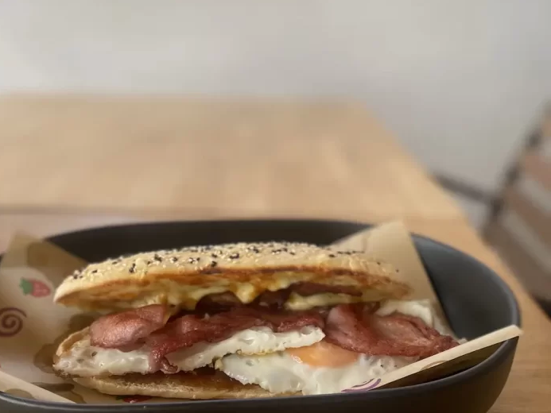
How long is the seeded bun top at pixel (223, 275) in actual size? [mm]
156

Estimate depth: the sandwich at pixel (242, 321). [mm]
440

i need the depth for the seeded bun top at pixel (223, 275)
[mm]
433

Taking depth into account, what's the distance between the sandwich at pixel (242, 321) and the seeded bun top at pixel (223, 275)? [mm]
24

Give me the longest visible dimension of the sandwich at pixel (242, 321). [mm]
174

